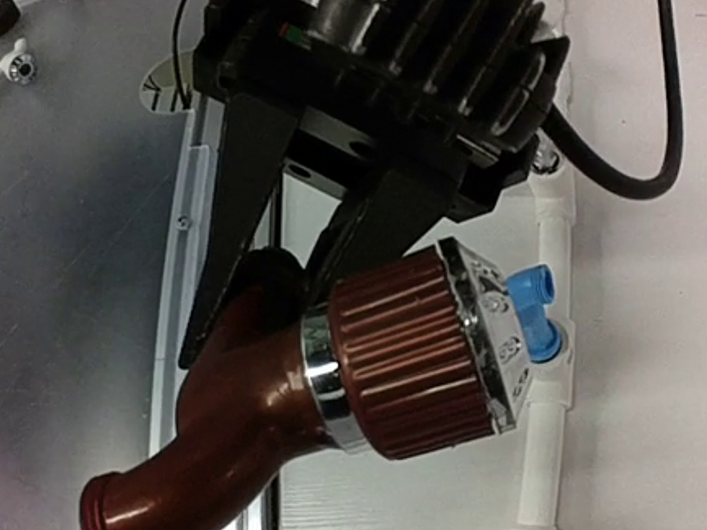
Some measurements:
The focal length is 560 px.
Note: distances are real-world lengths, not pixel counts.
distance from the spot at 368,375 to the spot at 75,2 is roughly 0.812m
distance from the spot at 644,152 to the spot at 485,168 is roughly 0.403m
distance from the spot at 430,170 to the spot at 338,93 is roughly 0.031m
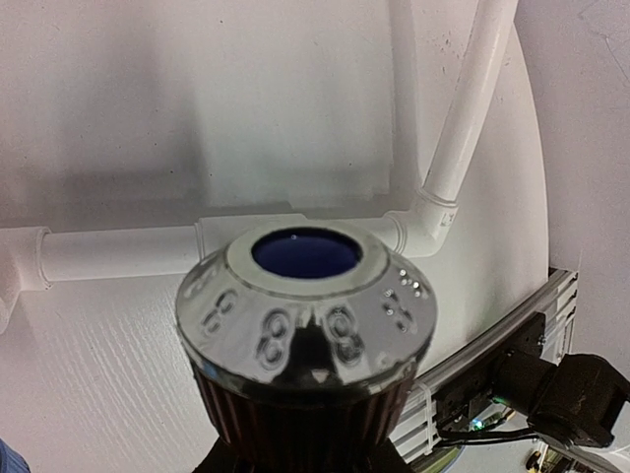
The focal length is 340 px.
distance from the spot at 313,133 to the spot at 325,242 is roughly 0.152m
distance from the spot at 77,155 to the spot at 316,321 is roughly 0.176m
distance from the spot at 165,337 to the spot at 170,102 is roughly 0.142m
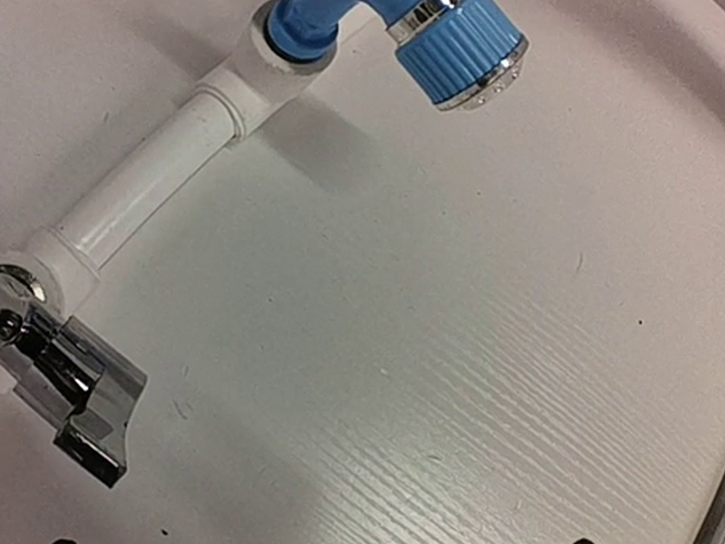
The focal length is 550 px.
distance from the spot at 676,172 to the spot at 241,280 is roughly 0.279m
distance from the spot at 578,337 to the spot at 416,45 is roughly 0.166m
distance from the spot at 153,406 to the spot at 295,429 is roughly 0.058m
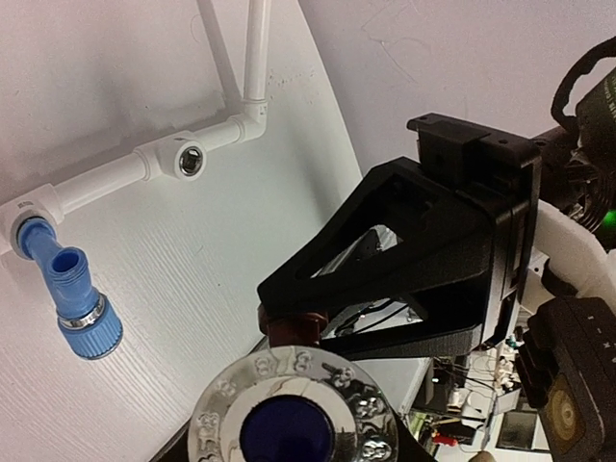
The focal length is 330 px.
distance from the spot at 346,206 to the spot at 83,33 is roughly 0.310m
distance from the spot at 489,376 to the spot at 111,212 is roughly 3.195m
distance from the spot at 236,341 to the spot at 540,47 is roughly 0.615m
